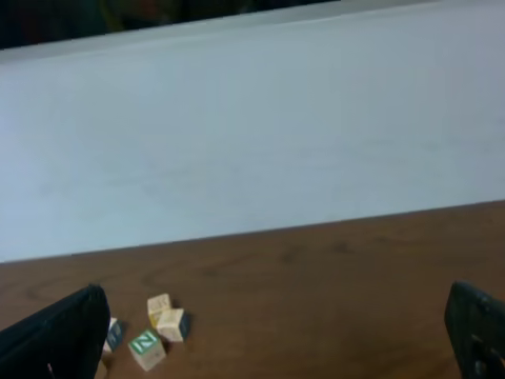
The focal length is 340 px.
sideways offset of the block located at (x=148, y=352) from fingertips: 149 millimeters left
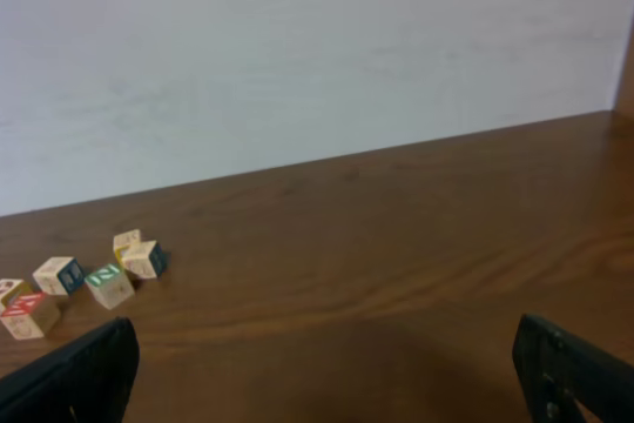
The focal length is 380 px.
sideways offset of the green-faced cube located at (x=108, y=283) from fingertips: 206 millimeters left
